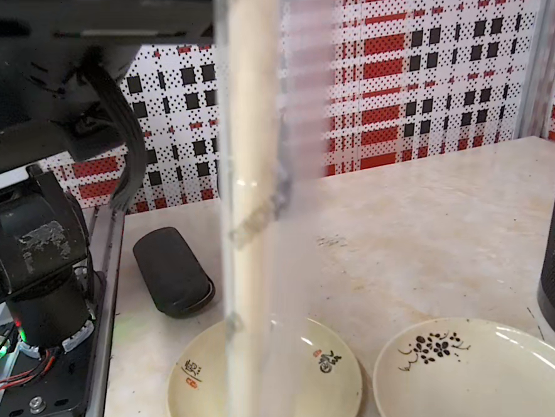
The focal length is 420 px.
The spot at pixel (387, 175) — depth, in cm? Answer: 70.1 cm
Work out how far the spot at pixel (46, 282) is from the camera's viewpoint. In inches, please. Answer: 13.2 in
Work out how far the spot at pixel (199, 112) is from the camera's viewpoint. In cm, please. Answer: 66.5 cm
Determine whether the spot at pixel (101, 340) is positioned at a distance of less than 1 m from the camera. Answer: Yes
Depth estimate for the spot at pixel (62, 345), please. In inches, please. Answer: 14.3 in
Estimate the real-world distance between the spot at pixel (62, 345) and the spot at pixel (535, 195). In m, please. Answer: 0.610 m
